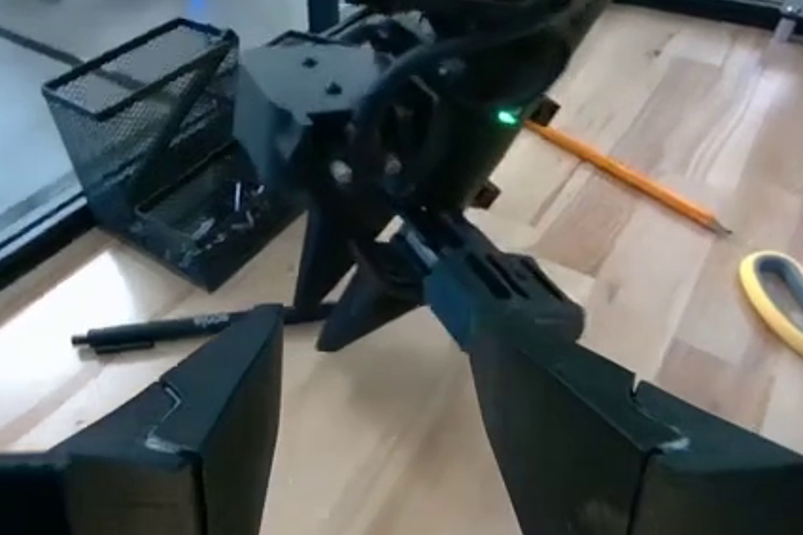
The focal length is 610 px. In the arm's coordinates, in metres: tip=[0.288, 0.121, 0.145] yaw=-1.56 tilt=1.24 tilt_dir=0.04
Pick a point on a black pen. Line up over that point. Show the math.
Black pen: at (169, 331)
Going straight down, the gripper lands: below the picture
Error right in the picture ≈ -0.106 m
Error up in the picture ≈ 0.137 m
Picture right, in the arm's axes = (cos(yaw), sin(yaw)) = (cos(-1.56), sin(-1.56)) = (0.011, -1.000)
Picture up, in the arm's axes = (-sin(yaw), cos(yaw)) = (1.000, 0.011)
Move = error right × picture right + error up × picture up = -0.106 × (0.011, -1.000) + 0.137 × (1.000, 0.011) = (0.136, 0.108) m
Target = tip + move = (0.288, 0.121) + (0.136, 0.108) = (0.424, 0.229) m
Length of the move = √(0.136² + 0.108²) = 0.174 m
Lined up before moving (within 0.02 m)? 0.174 ≥ 0.02, so no
